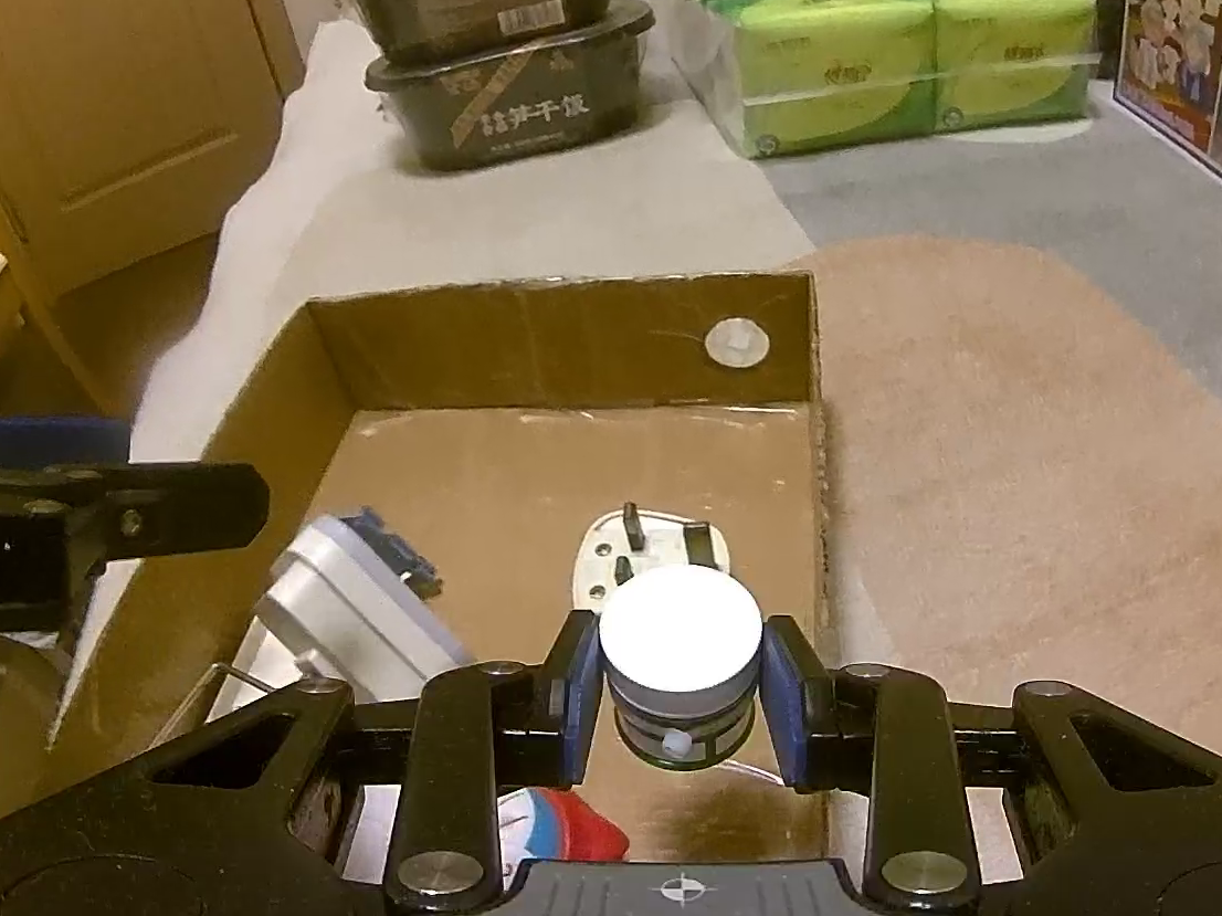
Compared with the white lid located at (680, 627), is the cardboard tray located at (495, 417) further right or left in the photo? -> left
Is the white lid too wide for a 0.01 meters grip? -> yep
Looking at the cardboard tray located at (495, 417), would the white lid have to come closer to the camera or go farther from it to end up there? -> farther
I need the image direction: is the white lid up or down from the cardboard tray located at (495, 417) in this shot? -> down
